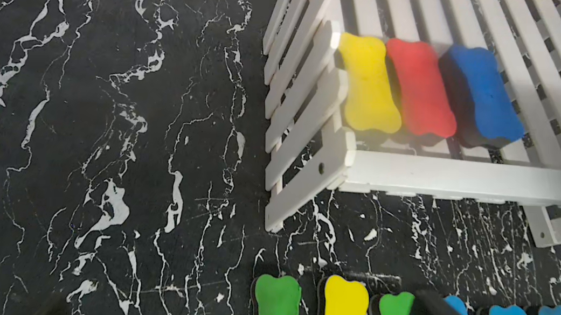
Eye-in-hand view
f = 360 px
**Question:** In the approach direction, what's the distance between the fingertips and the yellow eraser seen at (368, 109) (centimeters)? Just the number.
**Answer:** 13.8

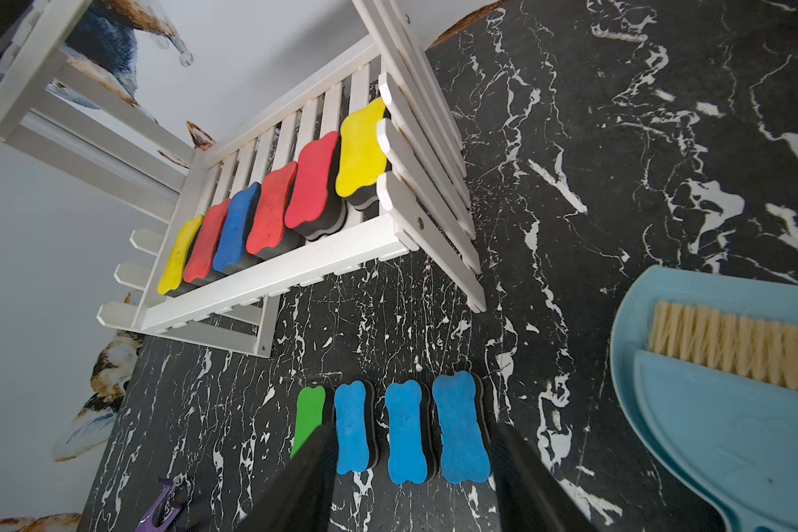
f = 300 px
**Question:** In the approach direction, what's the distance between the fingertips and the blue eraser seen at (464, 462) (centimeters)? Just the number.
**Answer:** 7.5

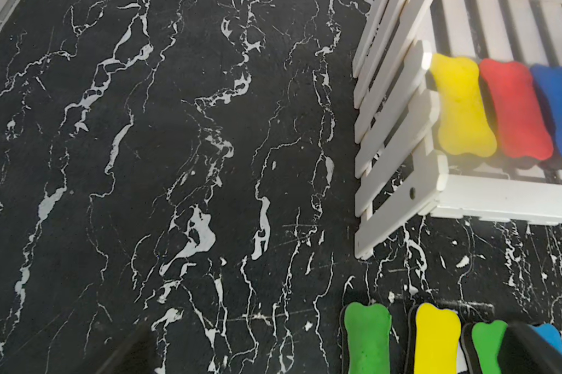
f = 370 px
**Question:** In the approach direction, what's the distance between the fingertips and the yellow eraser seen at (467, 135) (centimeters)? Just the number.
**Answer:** 13.5

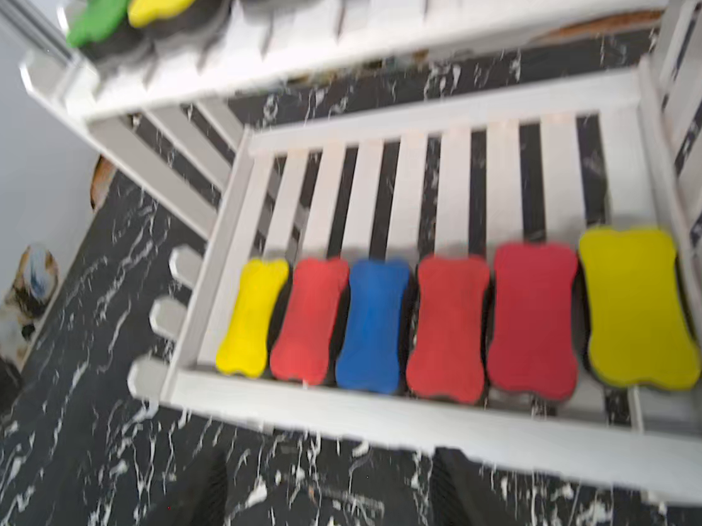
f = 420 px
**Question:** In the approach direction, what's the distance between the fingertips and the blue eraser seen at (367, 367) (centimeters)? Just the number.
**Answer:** 10.5

